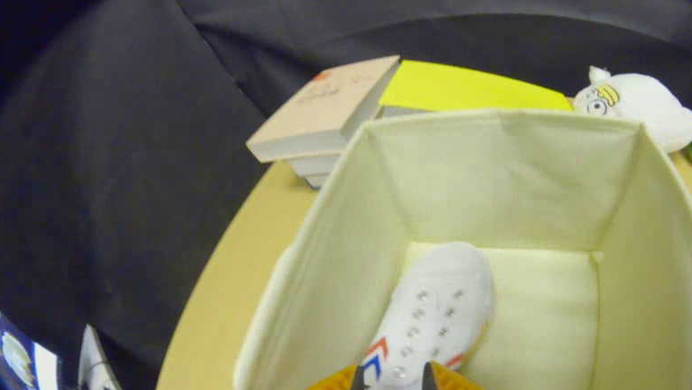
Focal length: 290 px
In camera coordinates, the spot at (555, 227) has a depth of 18.9cm.
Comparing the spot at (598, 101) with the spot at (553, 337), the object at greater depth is the spot at (598, 101).
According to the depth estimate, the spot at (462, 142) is 17.2cm from the camera.
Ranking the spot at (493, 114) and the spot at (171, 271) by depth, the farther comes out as the spot at (171, 271).
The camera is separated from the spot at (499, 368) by 15.3cm.
